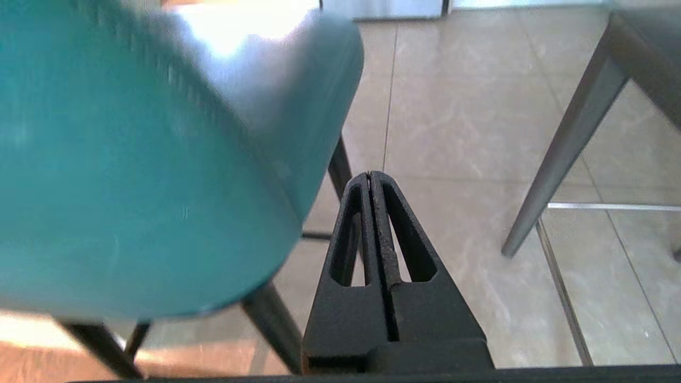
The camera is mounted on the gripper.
The grey stool leg at (564, 154) vs the teal stool at (133, 159): is the first one nearer the camera?
A) Yes
B) No
B
From this vantage point, how far off is pixel (558, 59)?
A) 297.7 centimeters
B) 102.3 centimeters
C) 208.5 centimeters
D) 146.1 centimeters
D
Which is the far one, pixel (247, 162) or pixel (575, 113)?
A) pixel (247, 162)
B) pixel (575, 113)
B
